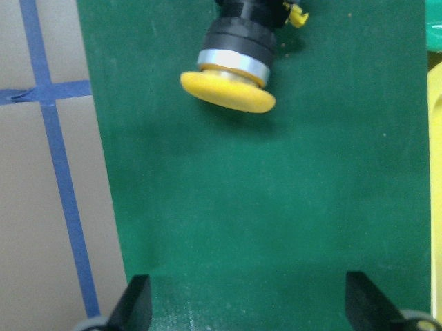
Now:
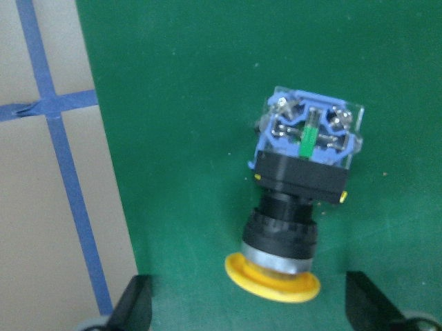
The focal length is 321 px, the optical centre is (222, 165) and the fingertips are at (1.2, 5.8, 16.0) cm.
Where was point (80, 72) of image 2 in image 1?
[76, 62]
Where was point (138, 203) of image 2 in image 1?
[125, 182]
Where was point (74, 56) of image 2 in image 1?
[71, 45]
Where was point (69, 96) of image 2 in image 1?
[64, 85]
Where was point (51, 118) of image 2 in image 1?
[45, 105]
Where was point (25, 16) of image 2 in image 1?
[26, 4]
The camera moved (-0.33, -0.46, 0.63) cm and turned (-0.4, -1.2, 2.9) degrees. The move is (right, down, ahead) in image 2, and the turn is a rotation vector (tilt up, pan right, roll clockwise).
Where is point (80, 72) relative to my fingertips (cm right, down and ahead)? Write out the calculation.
In image 1: (76, 62)
Lens distortion: small
With the camera's turn undone = (76, 62) rotated by (0.4, 1.2, -2.9) degrees = (79, 68)
Parallax in y = 68 - 72 = -4 px, too small to triangulate
Depth: about 20.1 cm
Right of the camera = (x - centre x) * depth / focal length = (80 - 222) * 20.1 / 321 = -8.9 cm
Down from the camera = (y - centre y) * depth / focal length = (72 - 165) * 20.1 / 321 = -5.8 cm
From the fingertips = (right, down, depth) - fingertips = (-8.9, -5.8, 20.1) - (1.2, 5.8, 16.0) = (-10.1, -11.6, 4.1) cm
If I closed now, would that point be between the fingertips? no
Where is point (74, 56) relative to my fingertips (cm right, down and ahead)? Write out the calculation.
In image 1: (71, 45)
Lens distortion: small
With the camera's turn undone = (71, 45) rotated by (0.4, 1.2, -2.9) degrees = (73, 51)
Parallax in y = 51 - 56 = -5 px, too small to triangulate
Depth: about 20.0 cm
Right of the camera = (x - centre x) * depth / focal length = (74 - 222) * 20.0 / 321 = -9.2 cm
Down from the camera = (y - centre y) * depth / focal length = (56 - 165) * 20.0 / 321 = -6.8 cm
From the fingertips = (right, down, depth) - fingertips = (-9.2, -6.8, 20.0) - (1.2, 5.8, 16.0) = (-10.4, -12.6, 4.0) cm
If I closed now, would that point be between the fingertips? no
